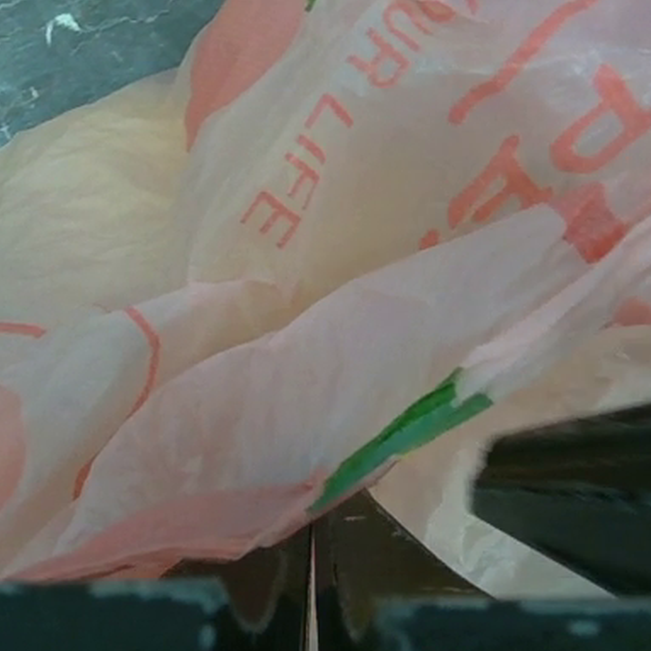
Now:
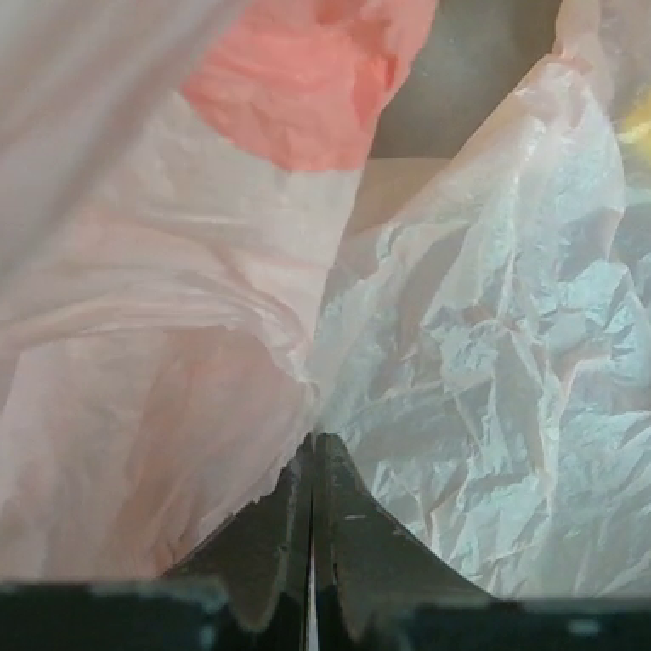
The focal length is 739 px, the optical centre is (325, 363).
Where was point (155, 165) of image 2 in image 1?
hidden
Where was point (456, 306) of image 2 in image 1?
out of view
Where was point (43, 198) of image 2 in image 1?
hidden
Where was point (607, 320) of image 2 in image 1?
out of view
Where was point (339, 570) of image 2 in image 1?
on the gripper
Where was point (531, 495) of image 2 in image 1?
out of view
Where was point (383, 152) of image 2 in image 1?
hidden
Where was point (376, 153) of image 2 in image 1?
hidden
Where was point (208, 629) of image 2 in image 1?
on the gripper
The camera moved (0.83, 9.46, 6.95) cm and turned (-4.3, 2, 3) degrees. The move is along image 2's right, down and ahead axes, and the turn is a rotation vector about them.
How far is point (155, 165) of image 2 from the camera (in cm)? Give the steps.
Same point in image 1: hidden, so can't triangulate
Estimated depth ≈ 16.4 cm
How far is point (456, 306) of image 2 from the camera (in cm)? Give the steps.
Same point in image 1: out of view, so can't triangulate
Estimated depth ≈ 16.8 cm
